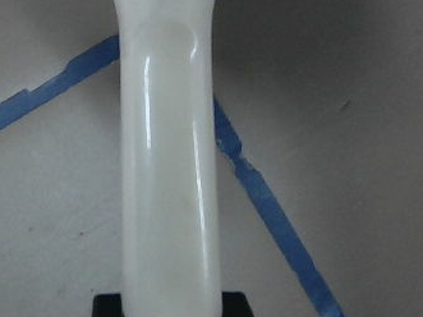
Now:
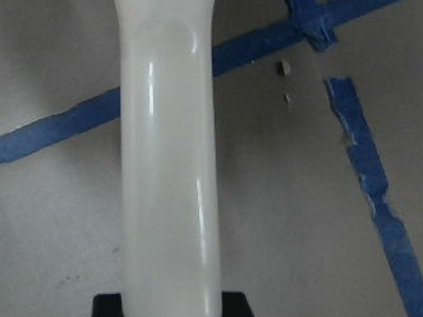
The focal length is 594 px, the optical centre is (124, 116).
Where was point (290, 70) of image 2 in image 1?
hidden
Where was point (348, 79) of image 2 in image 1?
hidden
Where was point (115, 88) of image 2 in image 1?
[6, 99]
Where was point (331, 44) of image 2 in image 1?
hidden
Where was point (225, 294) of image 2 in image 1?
on the gripper
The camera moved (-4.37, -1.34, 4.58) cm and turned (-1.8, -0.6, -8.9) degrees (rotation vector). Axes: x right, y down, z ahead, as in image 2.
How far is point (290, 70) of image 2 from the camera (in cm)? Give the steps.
Same point in image 1: hidden, so can't triangulate
Estimated depth ≈ 21.3 cm
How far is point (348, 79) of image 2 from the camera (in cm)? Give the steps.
Same point in image 1: hidden, so can't triangulate
Estimated depth ≈ 21.3 cm
